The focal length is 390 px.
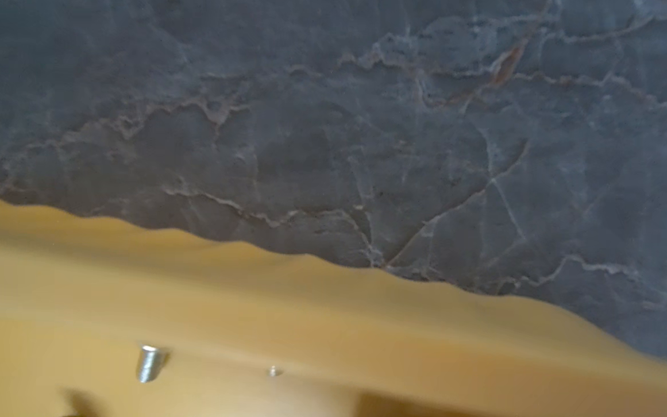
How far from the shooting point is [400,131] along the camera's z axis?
9.1cm

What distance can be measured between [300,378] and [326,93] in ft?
0.216

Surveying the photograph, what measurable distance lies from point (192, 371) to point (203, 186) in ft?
0.147

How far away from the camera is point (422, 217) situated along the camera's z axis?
9.1cm

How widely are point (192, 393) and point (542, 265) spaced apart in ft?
0.312

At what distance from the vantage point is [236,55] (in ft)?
0.324

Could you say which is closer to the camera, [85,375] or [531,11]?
[531,11]

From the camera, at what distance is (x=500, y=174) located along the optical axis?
0.087 meters

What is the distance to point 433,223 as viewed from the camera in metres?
0.091

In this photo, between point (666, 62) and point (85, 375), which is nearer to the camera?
point (666, 62)

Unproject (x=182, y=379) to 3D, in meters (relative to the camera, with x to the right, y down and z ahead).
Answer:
(-0.039, 0.042, 0.105)

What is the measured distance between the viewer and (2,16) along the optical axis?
11.1cm

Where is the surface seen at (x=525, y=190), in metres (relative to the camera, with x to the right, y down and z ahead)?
(0.045, -0.004, 0.086)

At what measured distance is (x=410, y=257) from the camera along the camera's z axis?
0.302 ft

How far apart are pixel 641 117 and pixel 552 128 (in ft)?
0.066

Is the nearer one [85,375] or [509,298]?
[509,298]

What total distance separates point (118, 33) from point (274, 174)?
0.047 metres

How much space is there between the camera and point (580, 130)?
0.083 meters

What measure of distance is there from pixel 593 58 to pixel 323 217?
0.231 feet

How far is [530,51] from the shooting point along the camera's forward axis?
84mm

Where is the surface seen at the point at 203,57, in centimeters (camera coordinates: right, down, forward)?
(-2.9, -3.2, 10.0)
